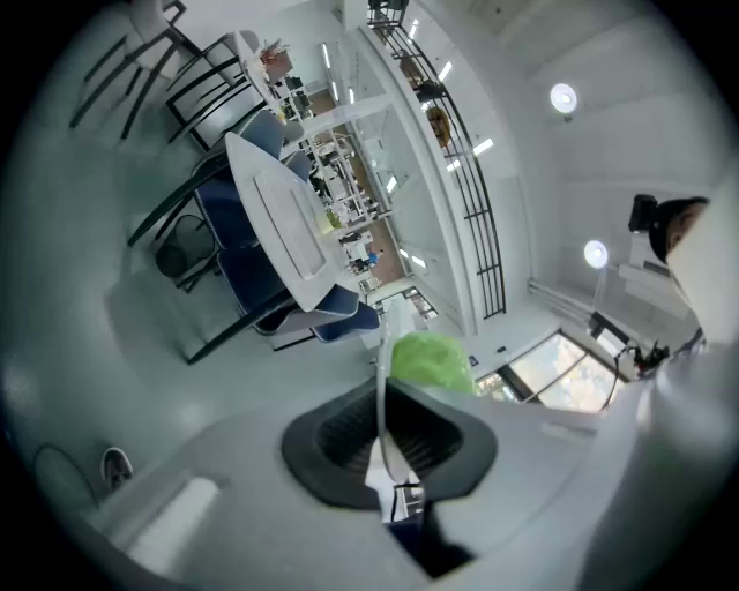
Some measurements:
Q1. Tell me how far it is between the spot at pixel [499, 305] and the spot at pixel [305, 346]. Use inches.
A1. 185.5

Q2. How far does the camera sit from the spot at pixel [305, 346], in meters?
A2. 1.920

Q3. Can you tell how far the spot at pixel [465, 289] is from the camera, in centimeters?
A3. 369.2

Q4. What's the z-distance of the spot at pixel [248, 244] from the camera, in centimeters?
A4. 77.0

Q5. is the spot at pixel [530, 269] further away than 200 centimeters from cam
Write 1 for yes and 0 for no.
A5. 1

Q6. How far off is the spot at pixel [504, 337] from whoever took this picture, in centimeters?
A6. 359.5

